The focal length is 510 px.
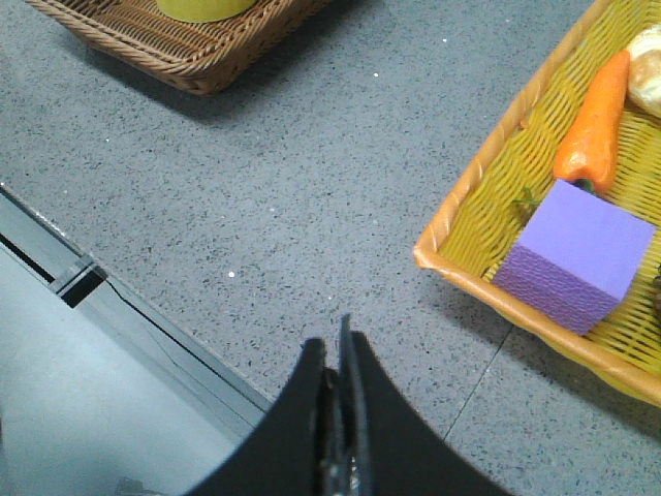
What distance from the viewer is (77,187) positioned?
16.28 inches

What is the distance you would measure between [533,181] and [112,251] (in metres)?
0.311

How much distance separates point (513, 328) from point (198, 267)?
0.220 m

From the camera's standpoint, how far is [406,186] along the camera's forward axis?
0.402m

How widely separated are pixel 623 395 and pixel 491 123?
9.25 inches

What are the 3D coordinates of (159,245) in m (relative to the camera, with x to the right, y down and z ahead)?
(-0.125, 0.007, 0.379)

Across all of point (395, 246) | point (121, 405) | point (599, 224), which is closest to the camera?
point (599, 224)

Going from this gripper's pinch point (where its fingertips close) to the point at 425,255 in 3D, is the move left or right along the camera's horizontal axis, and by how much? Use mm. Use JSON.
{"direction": "right", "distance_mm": 51}

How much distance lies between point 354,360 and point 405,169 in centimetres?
32.8

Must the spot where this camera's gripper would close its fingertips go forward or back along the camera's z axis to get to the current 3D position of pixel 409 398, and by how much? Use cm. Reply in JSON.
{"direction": "forward", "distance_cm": 19.3}

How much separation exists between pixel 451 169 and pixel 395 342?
15.7 centimetres

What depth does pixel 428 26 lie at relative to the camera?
519mm

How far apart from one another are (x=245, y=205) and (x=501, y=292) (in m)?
0.210

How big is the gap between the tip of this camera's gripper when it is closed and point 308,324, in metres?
0.224

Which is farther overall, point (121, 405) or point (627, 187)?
point (121, 405)

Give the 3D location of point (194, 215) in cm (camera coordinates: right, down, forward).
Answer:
(-10.2, -1.6, 39.4)

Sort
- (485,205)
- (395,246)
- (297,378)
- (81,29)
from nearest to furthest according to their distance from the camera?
(297,378) → (485,205) → (395,246) → (81,29)

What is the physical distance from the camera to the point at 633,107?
1.399ft

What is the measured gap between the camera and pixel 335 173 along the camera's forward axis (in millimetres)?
413

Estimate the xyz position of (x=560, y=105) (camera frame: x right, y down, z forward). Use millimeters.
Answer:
(176, -98, 388)

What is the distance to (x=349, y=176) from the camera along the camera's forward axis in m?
0.410

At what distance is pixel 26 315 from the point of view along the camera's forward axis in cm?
125.1

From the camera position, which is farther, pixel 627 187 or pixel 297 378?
pixel 627 187

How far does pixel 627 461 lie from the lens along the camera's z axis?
0.937 ft

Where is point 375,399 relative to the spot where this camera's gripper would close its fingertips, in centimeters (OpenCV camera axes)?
(0.5, -0.5, -3.2)

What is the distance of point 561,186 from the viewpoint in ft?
0.995

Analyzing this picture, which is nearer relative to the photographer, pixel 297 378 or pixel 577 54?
pixel 297 378
